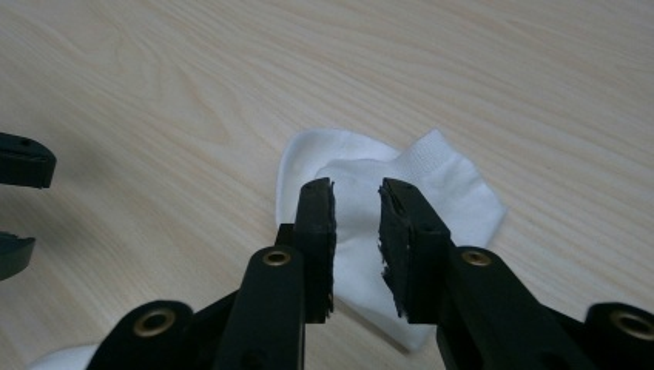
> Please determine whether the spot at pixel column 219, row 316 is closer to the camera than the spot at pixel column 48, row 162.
yes
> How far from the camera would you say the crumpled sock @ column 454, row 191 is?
Looks like 0.15 m.
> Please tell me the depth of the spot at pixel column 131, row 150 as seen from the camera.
Looks like 0.19 m.
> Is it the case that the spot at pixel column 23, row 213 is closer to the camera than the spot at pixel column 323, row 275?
no
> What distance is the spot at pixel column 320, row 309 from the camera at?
0.08 m.
